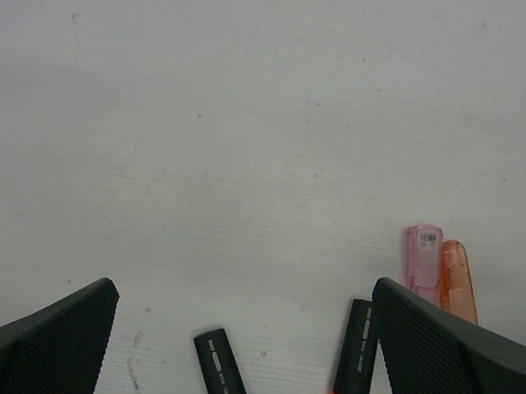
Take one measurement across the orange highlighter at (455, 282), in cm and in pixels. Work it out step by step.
Real size ~ 2.5 cm
Opposite edges: (440, 285), (471, 280)
Size in pixels = sqrt((471 - 440)**2 + (285 - 280)**2) = 31 px
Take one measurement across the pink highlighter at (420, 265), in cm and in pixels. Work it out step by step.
Real size ~ 2.6 cm
Opposite edges: (407, 265), (440, 265)
Size in pixels = 440 - 407 = 33 px
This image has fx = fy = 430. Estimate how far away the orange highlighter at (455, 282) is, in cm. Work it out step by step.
Distance from the camera = focal length * real size / size in pixels = 430 * 2.5 / 31 = 34.7 cm
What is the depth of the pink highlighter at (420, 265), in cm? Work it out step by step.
Distance from the camera = focal length * real size / size in pixels = 430 * 2.6 / 33 = 33.9 cm
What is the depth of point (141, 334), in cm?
31.7
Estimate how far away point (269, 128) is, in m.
0.339
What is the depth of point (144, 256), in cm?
32.1
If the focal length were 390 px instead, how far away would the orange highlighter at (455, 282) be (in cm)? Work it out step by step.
Distance from the camera = focal length * real size / size in pixels = 390 * 2.5 / 31 = 31.5 cm
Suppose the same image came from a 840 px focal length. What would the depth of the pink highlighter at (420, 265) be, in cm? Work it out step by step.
Distance from the camera = focal length * real size / size in pixels = 840 * 2.6 / 33 = 66.2 cm
